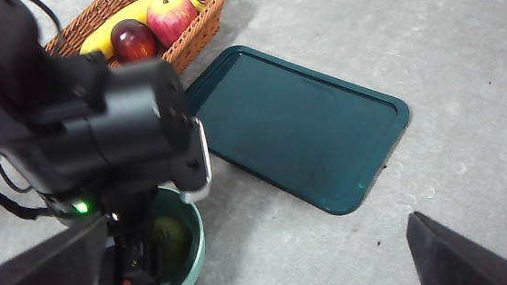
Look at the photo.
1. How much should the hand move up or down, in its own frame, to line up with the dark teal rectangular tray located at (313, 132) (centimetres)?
Down by 10.3 centimetres
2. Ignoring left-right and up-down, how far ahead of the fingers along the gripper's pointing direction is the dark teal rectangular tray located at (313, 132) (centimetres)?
33.1 centimetres
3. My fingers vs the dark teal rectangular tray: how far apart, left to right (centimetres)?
Right by 6.5 centimetres
